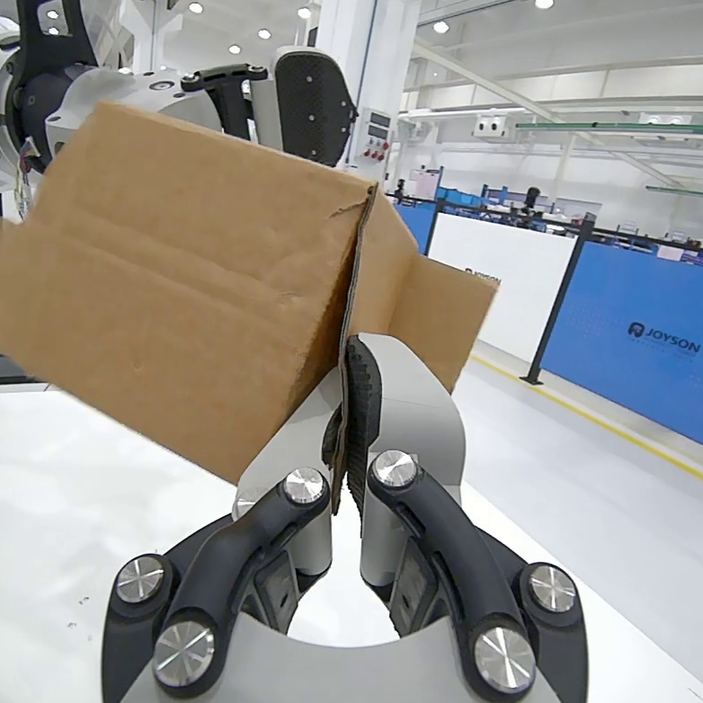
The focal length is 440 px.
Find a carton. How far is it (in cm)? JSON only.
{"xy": [185, 279], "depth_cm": 11.4}
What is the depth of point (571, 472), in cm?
200.5
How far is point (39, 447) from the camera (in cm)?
47.6
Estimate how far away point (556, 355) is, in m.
3.084
